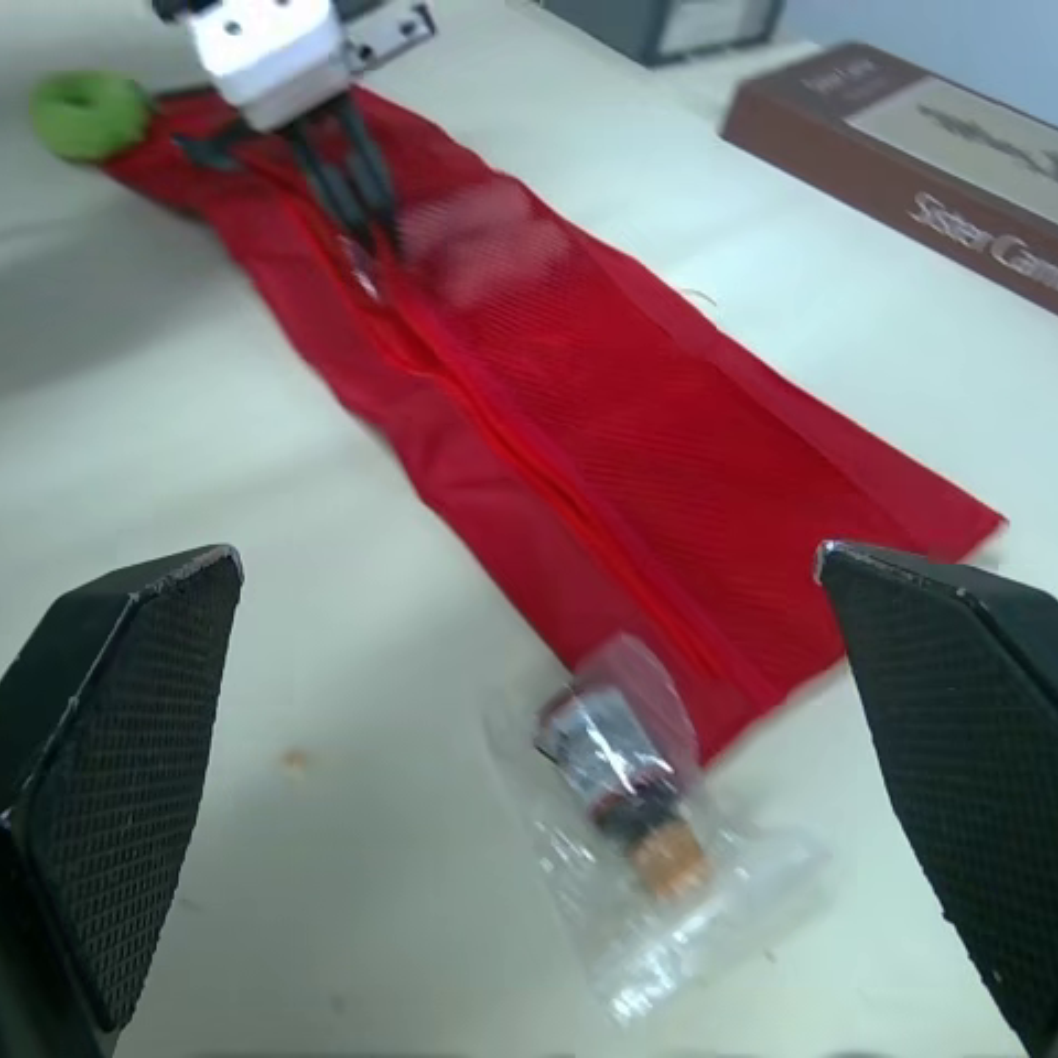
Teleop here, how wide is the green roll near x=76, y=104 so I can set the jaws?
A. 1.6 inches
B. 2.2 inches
B. 2.2 inches
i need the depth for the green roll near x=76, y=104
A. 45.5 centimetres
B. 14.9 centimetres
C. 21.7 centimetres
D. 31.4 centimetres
A. 45.5 centimetres
